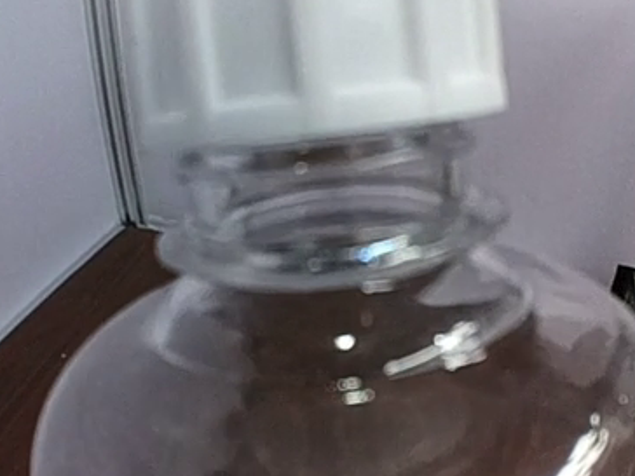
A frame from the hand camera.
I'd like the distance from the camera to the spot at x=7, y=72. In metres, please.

0.619 m.

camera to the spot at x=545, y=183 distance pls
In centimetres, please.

66.6 cm.

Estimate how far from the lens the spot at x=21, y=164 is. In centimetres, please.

66.1 cm.

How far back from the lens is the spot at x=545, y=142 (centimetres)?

64.1 cm.

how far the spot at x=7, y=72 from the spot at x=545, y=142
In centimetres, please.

63.8 cm.

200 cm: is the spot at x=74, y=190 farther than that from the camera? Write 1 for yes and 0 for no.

0

